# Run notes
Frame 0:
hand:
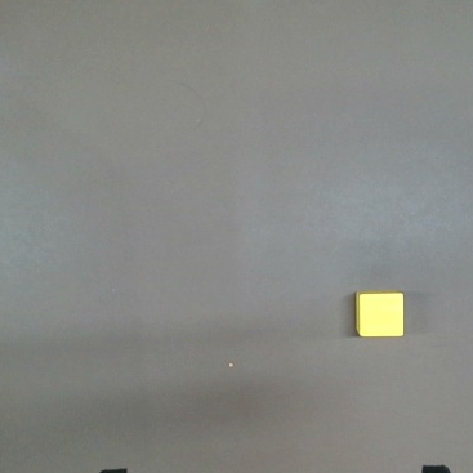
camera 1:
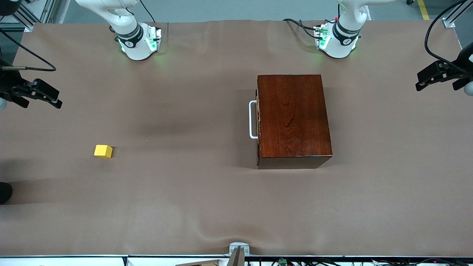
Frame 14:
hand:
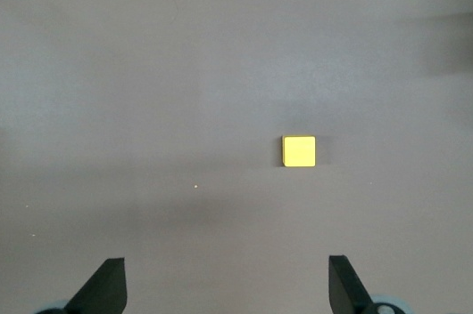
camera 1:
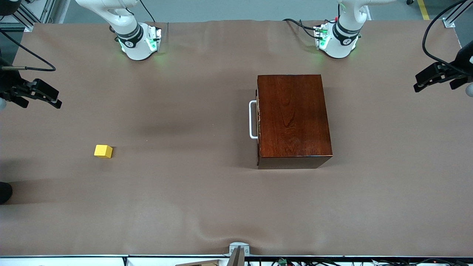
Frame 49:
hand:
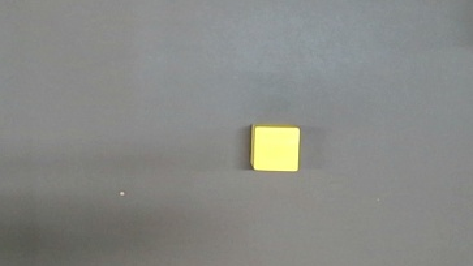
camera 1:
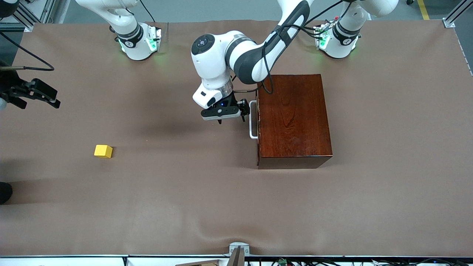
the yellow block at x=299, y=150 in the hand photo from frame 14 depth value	56.2 cm
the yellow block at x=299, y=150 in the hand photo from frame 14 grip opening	5.5 cm
